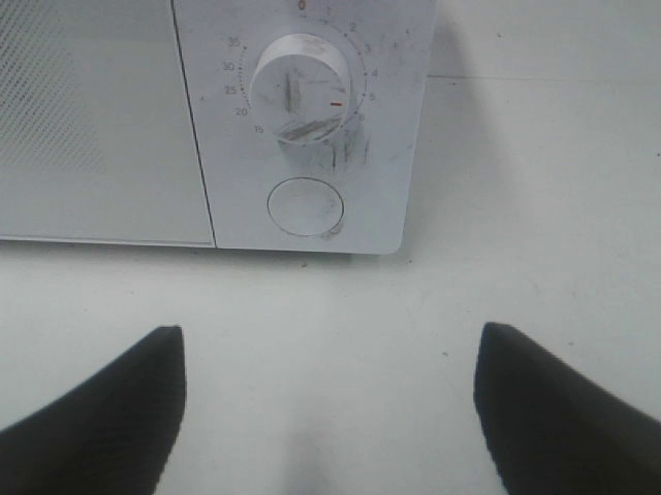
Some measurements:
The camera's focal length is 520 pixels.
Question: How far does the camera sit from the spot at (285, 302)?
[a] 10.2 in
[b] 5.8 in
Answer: [a]

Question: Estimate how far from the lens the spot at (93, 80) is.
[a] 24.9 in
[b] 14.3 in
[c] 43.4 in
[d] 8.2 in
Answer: [d]

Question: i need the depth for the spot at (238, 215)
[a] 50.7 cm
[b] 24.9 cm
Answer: [b]

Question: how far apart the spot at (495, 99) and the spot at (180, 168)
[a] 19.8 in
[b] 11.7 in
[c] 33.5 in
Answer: [b]

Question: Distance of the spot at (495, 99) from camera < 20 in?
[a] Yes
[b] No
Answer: [a]

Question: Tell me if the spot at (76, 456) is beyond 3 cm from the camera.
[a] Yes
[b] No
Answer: [a]

